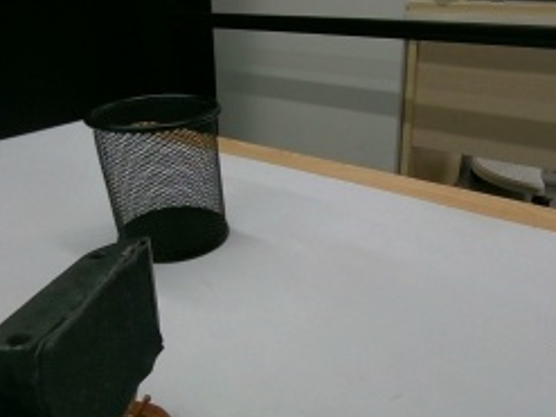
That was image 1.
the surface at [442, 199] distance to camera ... 479 mm
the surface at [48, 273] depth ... 339 mm
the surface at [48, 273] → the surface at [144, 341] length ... 280 mm
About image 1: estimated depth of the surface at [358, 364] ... 245 mm
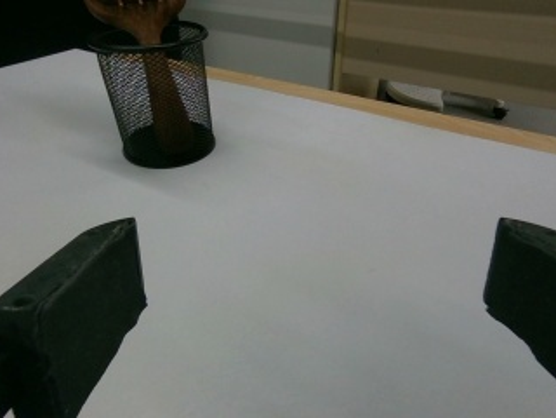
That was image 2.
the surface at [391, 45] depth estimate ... 1350 mm
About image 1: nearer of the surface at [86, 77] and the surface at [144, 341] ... The surface at [144, 341]
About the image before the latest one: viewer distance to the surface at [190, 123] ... 314 mm
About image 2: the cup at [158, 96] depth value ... 286 mm
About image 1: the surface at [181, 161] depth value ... 326 mm
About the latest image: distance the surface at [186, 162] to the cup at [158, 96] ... 59 mm
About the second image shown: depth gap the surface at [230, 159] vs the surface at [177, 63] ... 53 mm
